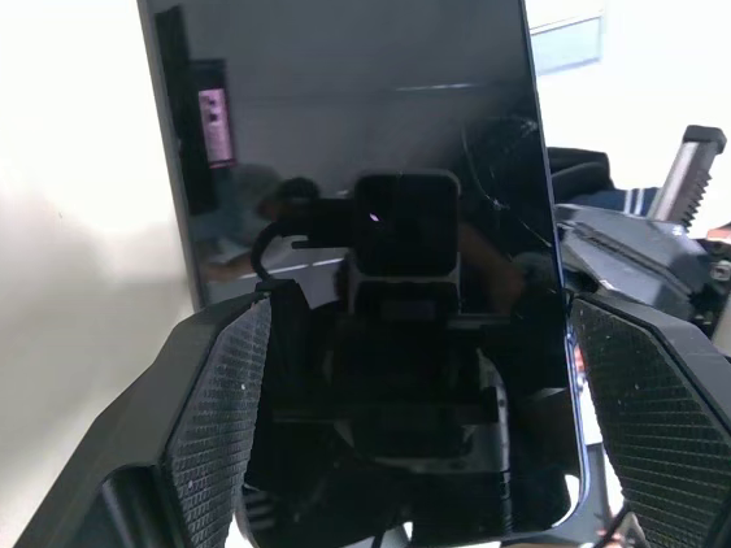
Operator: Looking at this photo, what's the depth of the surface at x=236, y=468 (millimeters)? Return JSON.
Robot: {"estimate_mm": 80}
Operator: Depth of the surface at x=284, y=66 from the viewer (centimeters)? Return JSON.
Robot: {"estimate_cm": 9.3}
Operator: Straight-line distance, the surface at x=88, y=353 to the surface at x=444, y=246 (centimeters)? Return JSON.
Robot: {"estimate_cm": 7.7}
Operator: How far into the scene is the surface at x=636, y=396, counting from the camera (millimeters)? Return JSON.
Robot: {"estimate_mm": 76}
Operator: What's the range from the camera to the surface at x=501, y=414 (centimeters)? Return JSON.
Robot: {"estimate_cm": 10.5}
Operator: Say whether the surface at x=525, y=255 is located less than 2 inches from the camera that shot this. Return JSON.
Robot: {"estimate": false}
